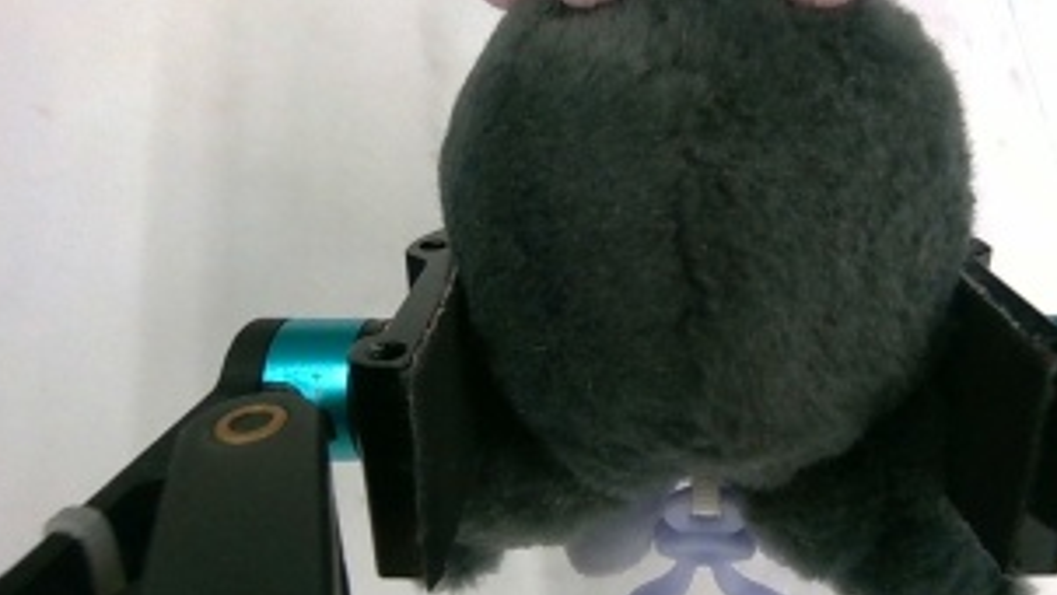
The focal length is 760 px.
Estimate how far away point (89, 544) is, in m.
0.062
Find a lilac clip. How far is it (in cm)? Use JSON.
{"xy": [698, 530], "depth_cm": 9.2}
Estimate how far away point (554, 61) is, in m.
0.078
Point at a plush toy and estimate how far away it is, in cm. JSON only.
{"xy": [705, 169], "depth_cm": 7.2}
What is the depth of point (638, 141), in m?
0.074
